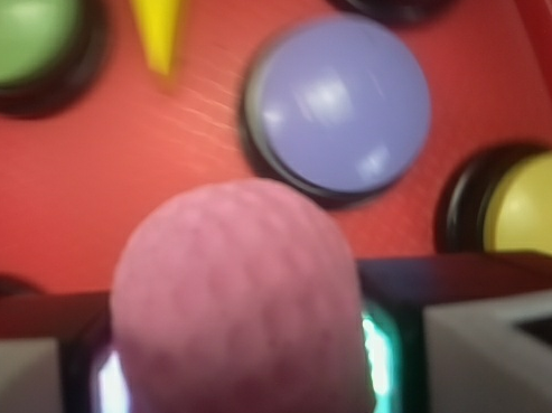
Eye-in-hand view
What depth would a depth sensor at the camera report for the lavender-blue button located at (338,106)?
[A] 6.6 cm
[B] 31.9 cm
[C] 70.1 cm
[D] 14.5 cm
Answer:
[D] 14.5 cm
What's the minimum gripper opening that fits around the lavender-blue button located at (338,106)?
[A] 7.3 cm
[B] 14.3 cm
[C] 3.7 cm
Answer:
[A] 7.3 cm
